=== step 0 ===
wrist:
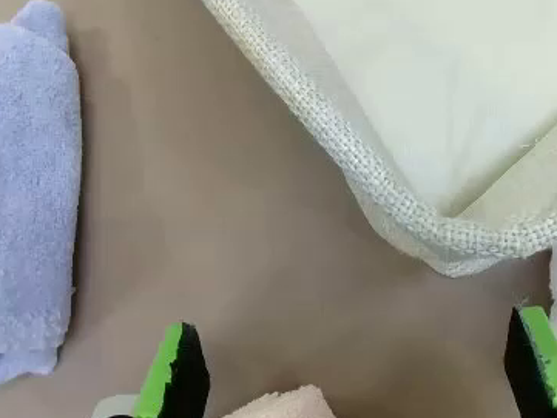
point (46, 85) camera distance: 9.9 inches
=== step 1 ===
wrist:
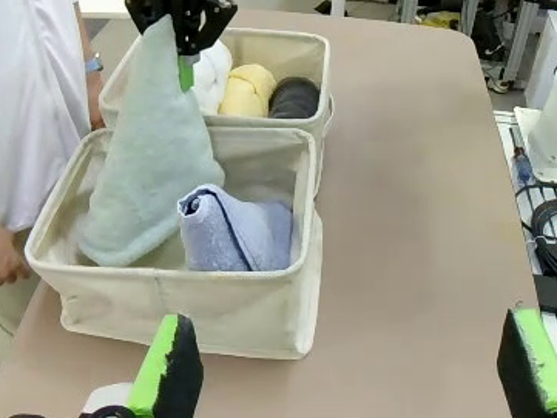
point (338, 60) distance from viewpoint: 39.0 inches
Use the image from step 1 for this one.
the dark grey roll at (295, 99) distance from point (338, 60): 11.2 inches
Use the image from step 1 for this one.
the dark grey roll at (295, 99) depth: 29.5 inches
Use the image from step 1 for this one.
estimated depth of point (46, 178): 31.8 inches
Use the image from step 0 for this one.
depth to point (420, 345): 9.3 inches
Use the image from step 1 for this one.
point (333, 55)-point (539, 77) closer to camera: point (333, 55)
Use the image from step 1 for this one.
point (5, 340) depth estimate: 61.1 inches
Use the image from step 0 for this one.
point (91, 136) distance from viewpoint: 11.1 inches
